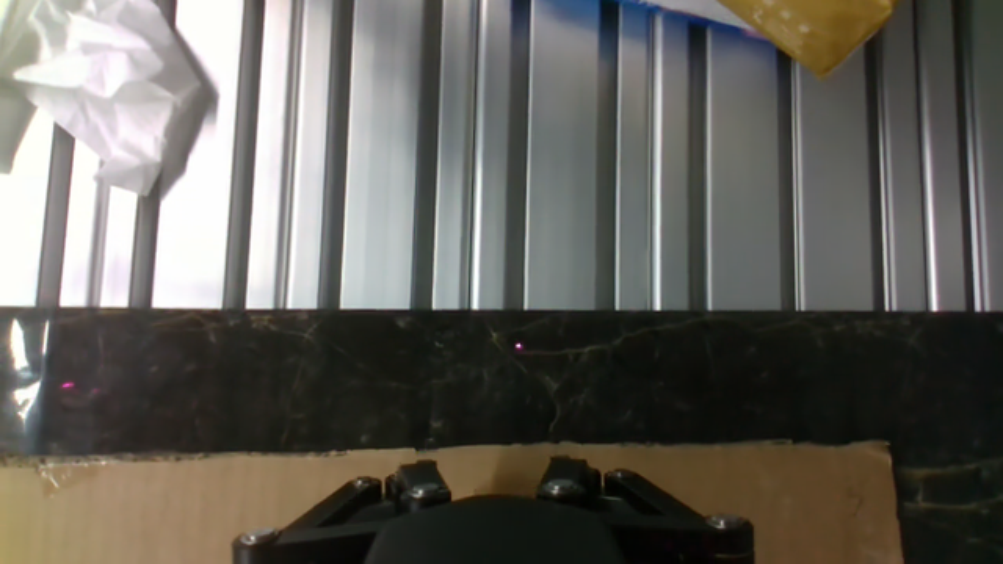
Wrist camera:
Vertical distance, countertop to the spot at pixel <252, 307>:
0.0 cm.
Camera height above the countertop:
30.4 cm.
